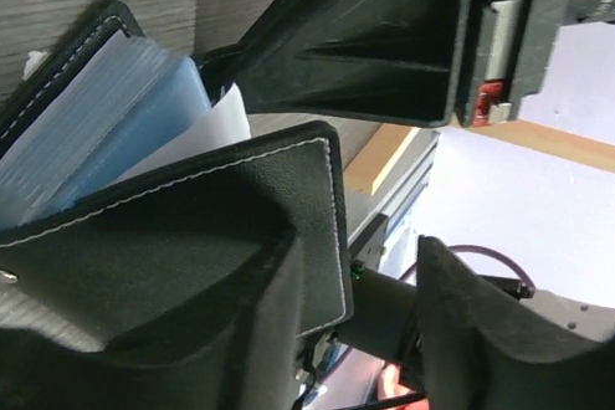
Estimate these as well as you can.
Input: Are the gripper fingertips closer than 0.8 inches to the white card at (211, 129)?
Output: Nope.
